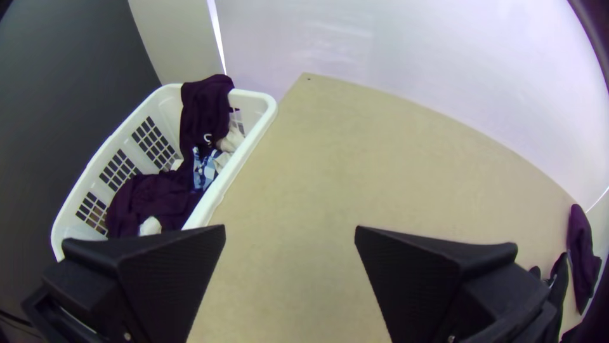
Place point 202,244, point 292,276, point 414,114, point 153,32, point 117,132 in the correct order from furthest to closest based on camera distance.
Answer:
point 153,32 → point 117,132 → point 414,114 → point 292,276 → point 202,244

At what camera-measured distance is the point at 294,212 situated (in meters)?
0.29

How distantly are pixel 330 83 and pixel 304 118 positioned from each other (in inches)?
5.34

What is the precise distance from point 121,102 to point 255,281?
112.5 cm

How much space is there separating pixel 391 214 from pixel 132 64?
1251 mm

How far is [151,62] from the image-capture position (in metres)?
0.91

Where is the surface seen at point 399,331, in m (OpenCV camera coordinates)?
(0.043, 0.060, 0.060)

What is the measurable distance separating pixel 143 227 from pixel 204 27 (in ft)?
2.29

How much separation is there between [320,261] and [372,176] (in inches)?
5.88

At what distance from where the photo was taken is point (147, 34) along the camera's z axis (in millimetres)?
742

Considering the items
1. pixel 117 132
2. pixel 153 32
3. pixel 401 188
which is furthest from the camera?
pixel 153 32

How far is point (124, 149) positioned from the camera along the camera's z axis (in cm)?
47.1

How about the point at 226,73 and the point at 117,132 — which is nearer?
the point at 117,132

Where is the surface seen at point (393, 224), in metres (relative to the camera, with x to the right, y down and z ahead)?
(0.144, 0.067, 0.272)

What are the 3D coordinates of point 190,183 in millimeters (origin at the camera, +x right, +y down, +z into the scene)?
(-254, 20, 524)

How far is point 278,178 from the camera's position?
0.33 m

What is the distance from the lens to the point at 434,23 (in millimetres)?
327

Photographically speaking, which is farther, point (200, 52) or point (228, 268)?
point (200, 52)

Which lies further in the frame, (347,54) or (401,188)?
(347,54)

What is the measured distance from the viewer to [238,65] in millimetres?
711

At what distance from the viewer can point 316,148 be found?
1.156 feet

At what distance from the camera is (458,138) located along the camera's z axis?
35.3 centimetres

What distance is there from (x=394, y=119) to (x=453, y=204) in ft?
0.65
